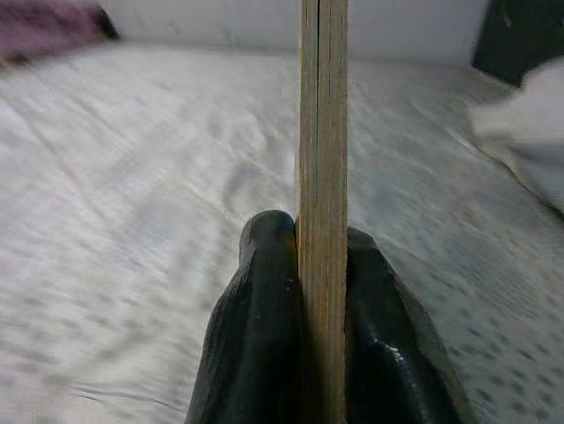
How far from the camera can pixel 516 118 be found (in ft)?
1.556

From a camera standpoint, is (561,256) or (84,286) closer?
(84,286)

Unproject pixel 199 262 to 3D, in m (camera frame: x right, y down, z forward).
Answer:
(-0.067, 0.041, 0.288)

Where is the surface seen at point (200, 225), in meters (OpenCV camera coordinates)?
(-0.076, 0.013, 0.332)

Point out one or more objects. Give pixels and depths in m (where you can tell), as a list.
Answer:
- purple cloth (42,25)
- book (322,176): 0.067 m

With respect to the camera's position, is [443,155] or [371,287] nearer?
[371,287]

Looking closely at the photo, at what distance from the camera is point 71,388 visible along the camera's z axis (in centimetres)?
19.5

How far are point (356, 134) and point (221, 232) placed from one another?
340mm

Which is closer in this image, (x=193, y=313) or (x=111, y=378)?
(x=111, y=378)

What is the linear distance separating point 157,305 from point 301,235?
0.211 meters

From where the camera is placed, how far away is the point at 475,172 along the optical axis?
48.3cm

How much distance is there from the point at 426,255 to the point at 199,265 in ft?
0.640

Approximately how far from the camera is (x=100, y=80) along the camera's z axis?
32.40 inches

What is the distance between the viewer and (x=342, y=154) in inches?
2.68

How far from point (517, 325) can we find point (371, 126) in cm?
44.1

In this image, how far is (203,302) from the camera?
25.1cm

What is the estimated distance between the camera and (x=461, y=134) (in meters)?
0.619

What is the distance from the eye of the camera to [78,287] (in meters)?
0.259
